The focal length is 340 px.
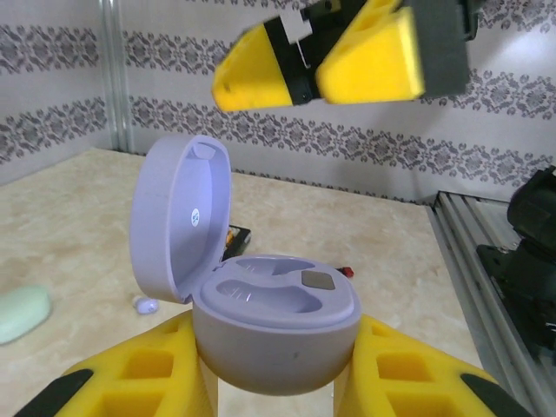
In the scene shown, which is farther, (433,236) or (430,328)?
(433,236)

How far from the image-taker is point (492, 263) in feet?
1.54

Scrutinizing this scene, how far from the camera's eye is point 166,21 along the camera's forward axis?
0.69 metres

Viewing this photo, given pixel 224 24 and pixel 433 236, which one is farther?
pixel 224 24

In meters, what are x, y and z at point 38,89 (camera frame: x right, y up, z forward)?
(-0.413, 0.215, 0.597)

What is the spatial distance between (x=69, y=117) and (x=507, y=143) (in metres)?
0.85

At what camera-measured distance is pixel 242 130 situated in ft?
2.47

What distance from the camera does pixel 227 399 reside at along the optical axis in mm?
275

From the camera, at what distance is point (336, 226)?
540 millimetres

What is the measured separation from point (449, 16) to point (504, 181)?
65.6cm

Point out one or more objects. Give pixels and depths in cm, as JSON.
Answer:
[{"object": "lilac case", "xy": [276, 334], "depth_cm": 6.3}]

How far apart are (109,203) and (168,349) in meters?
0.53

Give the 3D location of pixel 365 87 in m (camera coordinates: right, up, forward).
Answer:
(0.037, 0.049, 0.135)

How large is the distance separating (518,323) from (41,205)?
65.3 cm

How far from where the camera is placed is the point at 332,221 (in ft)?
1.82

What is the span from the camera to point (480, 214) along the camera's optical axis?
621 mm

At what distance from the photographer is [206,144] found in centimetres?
8.8

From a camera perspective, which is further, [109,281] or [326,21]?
[109,281]
